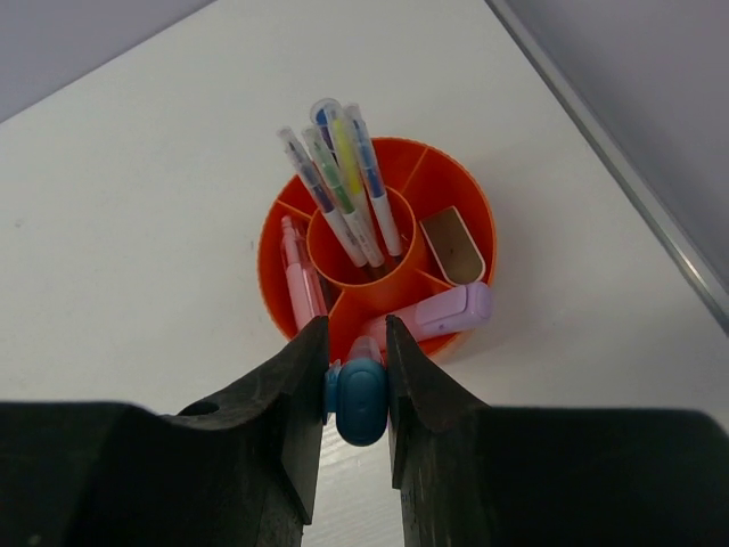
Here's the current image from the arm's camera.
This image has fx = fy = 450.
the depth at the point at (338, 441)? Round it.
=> around 33 cm
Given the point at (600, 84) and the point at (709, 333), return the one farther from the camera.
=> the point at (600, 84)
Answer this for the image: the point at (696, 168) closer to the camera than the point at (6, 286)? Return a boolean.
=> true
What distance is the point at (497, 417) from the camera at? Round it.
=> around 3 cm
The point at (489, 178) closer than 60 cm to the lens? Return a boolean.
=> true
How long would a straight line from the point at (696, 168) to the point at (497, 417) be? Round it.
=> around 37 cm
